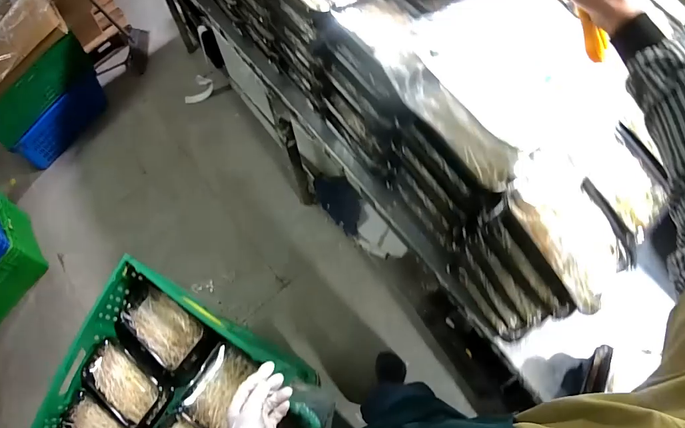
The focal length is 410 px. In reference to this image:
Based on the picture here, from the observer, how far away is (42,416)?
0.639 meters

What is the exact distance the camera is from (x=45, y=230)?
1.739 m

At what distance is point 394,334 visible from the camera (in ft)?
4.659

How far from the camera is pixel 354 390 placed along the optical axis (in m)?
1.352

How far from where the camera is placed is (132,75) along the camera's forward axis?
1.997 metres

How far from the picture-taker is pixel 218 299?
5.058 ft

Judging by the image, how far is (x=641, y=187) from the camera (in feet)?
1.472

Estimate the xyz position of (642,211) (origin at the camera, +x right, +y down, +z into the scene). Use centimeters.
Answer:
(39.0, -0.8, 43.5)

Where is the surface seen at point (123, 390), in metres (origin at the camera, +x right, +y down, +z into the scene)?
(-0.467, 0.362, 0.721)

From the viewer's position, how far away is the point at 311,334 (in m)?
1.464

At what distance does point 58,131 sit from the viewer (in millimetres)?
1721

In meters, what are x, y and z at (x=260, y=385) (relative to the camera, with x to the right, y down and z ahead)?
(-0.106, 0.216, 0.485)
